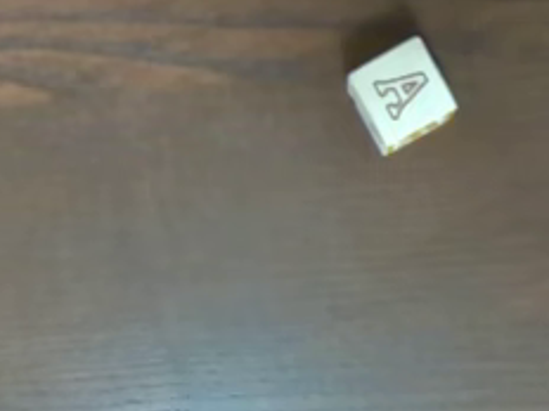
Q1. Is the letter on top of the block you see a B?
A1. No, it's an A.

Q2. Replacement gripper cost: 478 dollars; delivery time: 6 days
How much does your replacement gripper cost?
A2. 478 dollars.

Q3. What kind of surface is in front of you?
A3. It is a dark brown surface with a wood grain.

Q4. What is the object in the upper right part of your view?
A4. A white letter block.

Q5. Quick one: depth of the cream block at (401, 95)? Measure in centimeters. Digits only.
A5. 28.3

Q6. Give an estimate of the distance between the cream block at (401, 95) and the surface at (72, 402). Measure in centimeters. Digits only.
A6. 18.0

